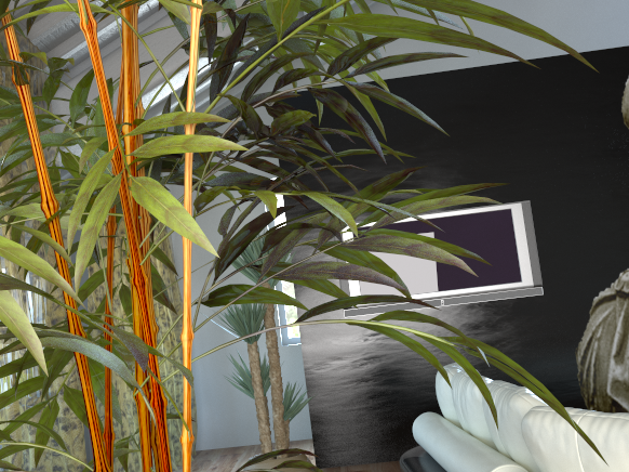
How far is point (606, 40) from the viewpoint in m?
8.46

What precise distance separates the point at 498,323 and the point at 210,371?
278 centimetres

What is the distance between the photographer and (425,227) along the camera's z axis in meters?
6.63

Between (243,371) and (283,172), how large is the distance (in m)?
4.49

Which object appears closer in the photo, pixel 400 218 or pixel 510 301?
pixel 400 218

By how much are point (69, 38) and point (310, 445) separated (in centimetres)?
396

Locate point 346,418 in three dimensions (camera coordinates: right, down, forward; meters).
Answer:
(0.21, 1.24, 6.58)

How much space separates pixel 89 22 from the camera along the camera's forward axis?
91 centimetres

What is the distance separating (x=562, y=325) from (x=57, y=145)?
5822 millimetres

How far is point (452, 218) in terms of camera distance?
21.8 feet

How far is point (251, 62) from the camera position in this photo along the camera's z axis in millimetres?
1097

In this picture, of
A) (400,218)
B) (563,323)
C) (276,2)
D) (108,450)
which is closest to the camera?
(276,2)

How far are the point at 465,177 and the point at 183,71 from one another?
7.67ft

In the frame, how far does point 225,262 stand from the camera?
3.66 feet

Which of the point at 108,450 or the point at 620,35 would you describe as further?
the point at 620,35

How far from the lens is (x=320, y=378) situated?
6609 mm

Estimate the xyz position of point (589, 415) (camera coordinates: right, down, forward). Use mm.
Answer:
(507, 331, 1833)

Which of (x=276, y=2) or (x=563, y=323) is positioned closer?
(x=276, y=2)

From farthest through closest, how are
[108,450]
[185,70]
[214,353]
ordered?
[214,353], [185,70], [108,450]

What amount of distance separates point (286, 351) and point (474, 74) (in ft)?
9.64

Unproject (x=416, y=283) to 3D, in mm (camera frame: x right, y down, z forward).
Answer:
(688, 318, 6602)

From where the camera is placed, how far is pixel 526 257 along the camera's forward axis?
660 centimetres

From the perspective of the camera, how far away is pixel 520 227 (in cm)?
662
